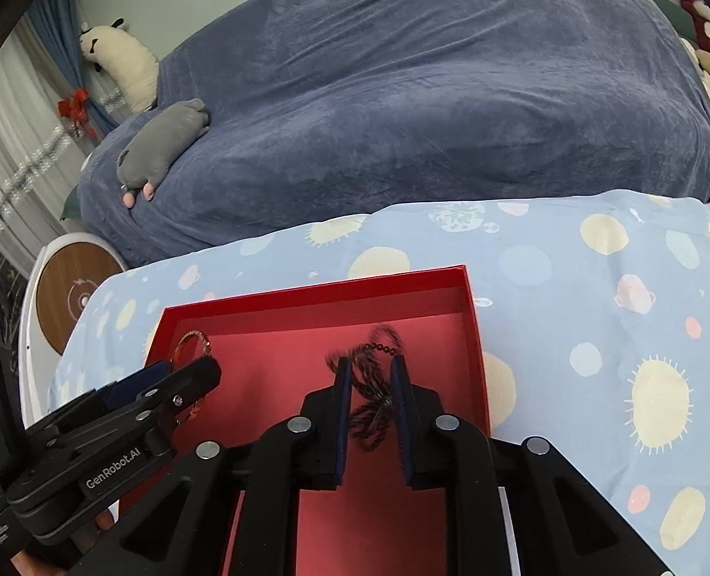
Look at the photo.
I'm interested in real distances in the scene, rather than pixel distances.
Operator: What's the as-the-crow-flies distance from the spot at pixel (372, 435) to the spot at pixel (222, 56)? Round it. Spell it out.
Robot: Fifty-five inches
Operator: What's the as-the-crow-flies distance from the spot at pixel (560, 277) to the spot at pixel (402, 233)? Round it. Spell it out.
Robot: Five inches
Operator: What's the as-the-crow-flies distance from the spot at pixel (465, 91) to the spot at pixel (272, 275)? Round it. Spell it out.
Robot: Twenty-three inches
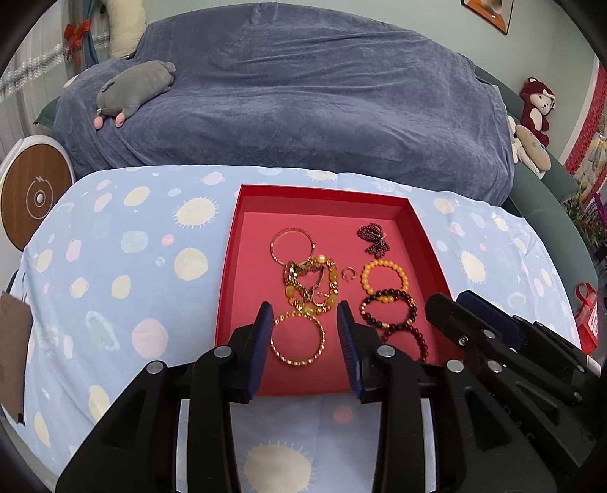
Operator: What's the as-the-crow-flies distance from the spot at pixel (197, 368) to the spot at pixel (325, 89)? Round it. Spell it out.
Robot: Forty-three inches
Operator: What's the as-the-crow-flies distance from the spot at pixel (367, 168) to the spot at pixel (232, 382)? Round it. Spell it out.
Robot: Thirty-four inches
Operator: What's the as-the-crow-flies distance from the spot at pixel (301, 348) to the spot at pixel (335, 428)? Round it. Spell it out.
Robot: Four inches
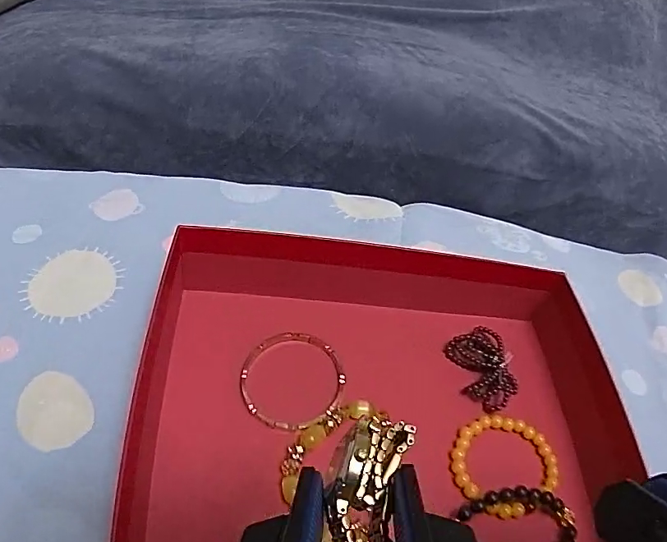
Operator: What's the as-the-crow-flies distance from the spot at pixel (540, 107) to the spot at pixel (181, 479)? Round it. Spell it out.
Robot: Thirty-three inches
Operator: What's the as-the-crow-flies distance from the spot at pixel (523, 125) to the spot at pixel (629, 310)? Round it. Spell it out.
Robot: Twenty inches
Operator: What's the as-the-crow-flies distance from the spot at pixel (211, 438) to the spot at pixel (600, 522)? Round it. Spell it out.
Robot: Seven inches
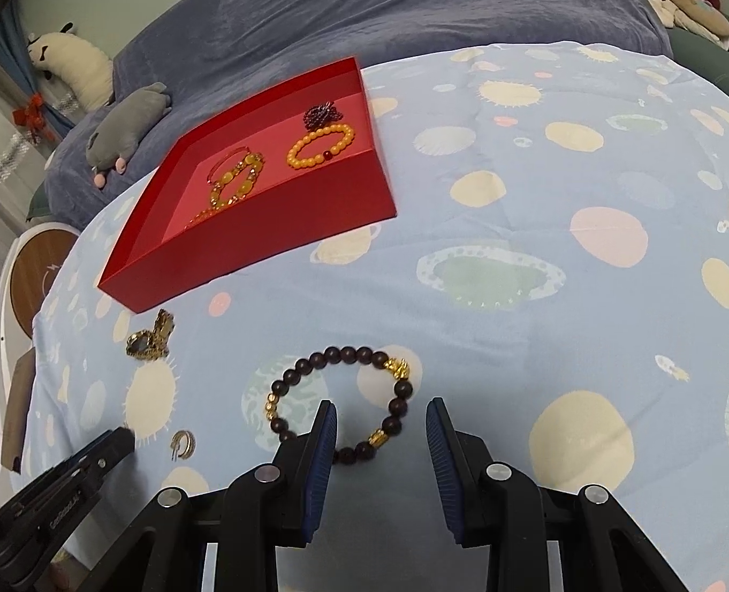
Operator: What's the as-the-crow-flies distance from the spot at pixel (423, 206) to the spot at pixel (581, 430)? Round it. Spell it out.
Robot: Six inches
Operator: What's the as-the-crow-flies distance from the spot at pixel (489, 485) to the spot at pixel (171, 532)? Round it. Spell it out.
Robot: Three inches
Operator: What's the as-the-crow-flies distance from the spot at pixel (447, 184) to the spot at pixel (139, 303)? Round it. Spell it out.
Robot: Ten inches
